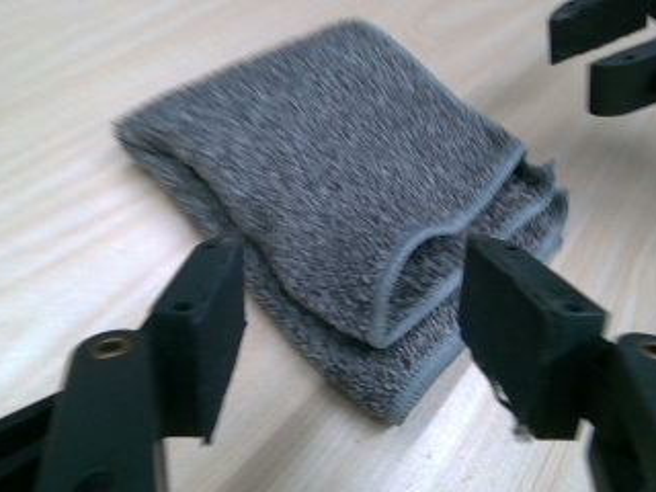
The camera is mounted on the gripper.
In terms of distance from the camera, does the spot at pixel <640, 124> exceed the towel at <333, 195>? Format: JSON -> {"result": true}
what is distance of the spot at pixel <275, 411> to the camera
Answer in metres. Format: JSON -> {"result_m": 0.148}
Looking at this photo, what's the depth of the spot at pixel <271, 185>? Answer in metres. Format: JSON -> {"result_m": 0.178}
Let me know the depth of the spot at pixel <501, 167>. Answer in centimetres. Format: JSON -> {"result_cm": 21.2}
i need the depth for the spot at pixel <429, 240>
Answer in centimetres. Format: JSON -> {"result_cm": 18.3}
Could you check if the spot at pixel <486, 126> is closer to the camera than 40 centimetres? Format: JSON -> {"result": true}
